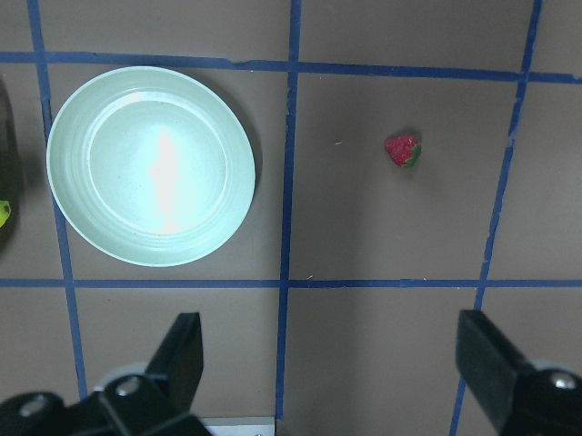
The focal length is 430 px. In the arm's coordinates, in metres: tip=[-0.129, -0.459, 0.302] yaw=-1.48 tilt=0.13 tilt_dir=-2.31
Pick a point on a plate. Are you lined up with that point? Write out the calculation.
Plate: at (150, 165)
Where the gripper would land: (288, 168)
Error right in the image: about -0.141 m
Error up in the image: about 0.009 m
Image right, in the arm's axes = (cos(yaw), sin(yaw)) = (cos(-1.48), sin(-1.48)) = (0.091, -0.996)
Image up, in the arm's axes = (-sin(yaw), cos(yaw)) = (0.996, 0.091)
Move = error right * image right + error up * image up = -0.141 * (0.091, -0.996) + 0.009 * (0.996, 0.091) = (-0.004, 0.141) m
Target = tip + move = (-0.129, -0.459) + (-0.004, 0.141) = (-0.133, -0.318) m
Length of the move = sqrt((-0.004)^2 + 0.141^2) = 0.141 m
Lined up (within 0.02 m)? 0.141 >= 0.02, so no
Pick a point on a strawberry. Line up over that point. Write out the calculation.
Strawberry: at (403, 149)
Where the gripper would land: (288, 168)
Error right in the image: about 0.114 m
Error up in the image: about 0.019 m
Image right, in the arm's axes = (cos(yaw), sin(yaw)) = (cos(-1.48), sin(-1.48)) = (0.091, -0.996)
Image up, in the arm's axes = (-sin(yaw), cos(yaw)) = (0.996, 0.091)
Move = error right * image right + error up * image up = 0.114 * (0.091, -0.996) + 0.019 * (0.996, 0.091) = (0.029, -0.112) m
Target = tip + move = (-0.129, -0.459) + (0.029, -0.112) = (-0.100, -0.571) m
Length of the move = sqrt(0.029^2 + (-0.112)^2) = 0.116 m
Lined up to begin with (within 0.02 m)? 0.116 >= 0.02, so no
